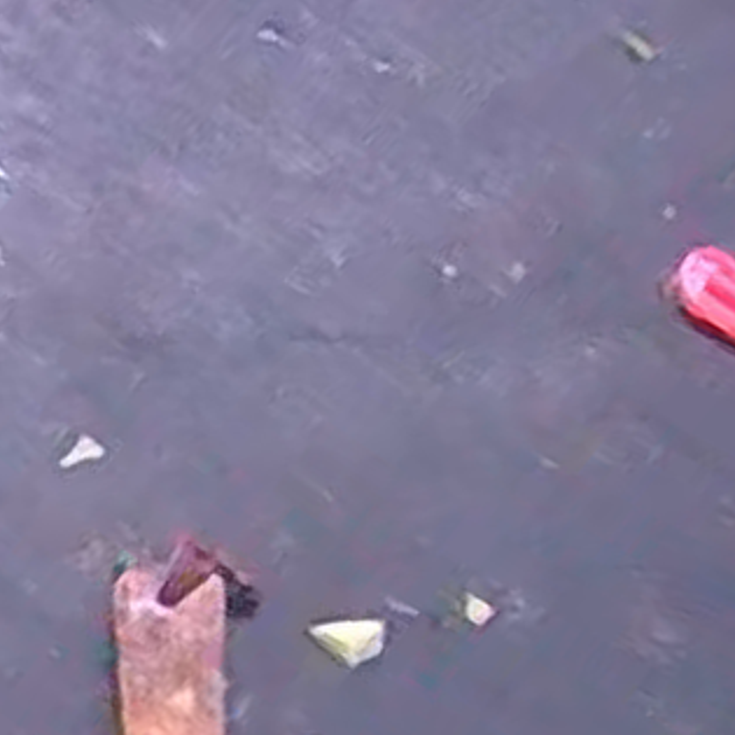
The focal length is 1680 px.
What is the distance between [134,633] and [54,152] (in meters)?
0.275

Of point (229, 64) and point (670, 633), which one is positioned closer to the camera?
point (670, 633)

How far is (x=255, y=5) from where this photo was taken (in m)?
0.890

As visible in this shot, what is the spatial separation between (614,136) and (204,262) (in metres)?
0.227

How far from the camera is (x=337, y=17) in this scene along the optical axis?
2.933ft

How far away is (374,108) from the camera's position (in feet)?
2.803

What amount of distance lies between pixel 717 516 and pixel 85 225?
12.35 inches

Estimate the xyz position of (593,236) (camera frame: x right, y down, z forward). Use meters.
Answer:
(0.108, -0.063, 0.816)

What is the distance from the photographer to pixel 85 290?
29.98 inches

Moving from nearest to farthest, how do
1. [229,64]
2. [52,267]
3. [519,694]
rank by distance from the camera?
[519,694]
[52,267]
[229,64]

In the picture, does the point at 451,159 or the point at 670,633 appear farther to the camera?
the point at 451,159

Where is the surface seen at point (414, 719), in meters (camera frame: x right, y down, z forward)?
(0.018, 0.135, 0.646)

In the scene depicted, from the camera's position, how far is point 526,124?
2.809 feet

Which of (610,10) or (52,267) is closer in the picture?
(52,267)

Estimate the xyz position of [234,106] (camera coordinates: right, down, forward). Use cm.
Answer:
(-6.7, -13.1, 83.8)

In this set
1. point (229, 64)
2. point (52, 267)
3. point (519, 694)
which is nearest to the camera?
point (519, 694)

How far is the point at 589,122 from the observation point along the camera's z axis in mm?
861

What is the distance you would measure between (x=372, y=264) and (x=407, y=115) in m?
0.105

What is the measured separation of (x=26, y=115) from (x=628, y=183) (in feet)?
0.980

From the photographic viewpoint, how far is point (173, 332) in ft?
2.463

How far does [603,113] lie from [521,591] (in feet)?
0.945

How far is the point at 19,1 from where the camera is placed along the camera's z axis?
2.824ft

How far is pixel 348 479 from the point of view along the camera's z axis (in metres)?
0.710
